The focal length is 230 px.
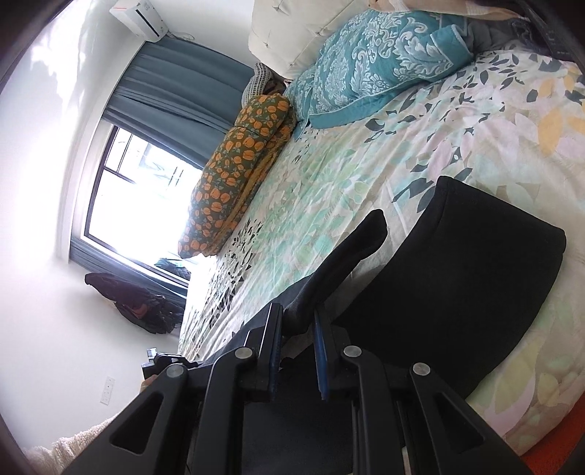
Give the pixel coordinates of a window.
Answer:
(138, 190)

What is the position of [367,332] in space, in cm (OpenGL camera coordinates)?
(6.1, -6.9, -17.6)

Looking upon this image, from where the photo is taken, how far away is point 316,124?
0.688 m

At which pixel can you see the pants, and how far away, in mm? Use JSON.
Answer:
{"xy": [468, 278], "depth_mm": 117}

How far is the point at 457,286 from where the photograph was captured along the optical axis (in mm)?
123

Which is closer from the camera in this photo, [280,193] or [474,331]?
[474,331]

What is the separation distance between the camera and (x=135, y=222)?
2.558 m

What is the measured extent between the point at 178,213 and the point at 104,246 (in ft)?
4.356

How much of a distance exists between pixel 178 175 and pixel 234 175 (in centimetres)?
195.3

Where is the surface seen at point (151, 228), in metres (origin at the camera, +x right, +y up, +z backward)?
(-2.041, 0.327, -2.690)

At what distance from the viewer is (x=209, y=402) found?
0.052 m

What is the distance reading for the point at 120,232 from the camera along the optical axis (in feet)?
8.290

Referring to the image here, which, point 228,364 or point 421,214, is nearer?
point 228,364

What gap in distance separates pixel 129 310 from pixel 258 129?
2.560m

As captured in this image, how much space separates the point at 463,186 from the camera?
134 mm

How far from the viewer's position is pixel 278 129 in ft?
3.132

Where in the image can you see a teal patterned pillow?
[366, 61]

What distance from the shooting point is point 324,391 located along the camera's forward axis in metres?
0.065

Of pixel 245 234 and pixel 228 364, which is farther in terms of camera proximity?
pixel 245 234

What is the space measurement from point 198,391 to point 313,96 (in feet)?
2.707
